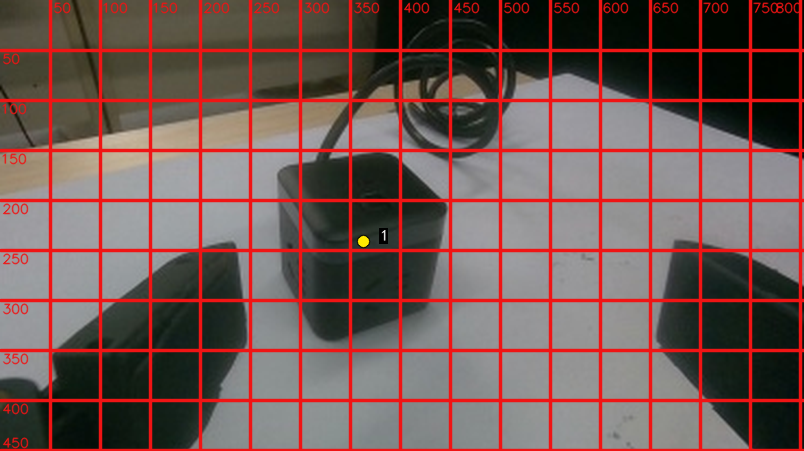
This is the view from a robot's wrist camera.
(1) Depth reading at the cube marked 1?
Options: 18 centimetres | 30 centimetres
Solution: 18 centimetres
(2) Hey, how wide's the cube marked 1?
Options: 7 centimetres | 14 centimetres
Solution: 7 centimetres
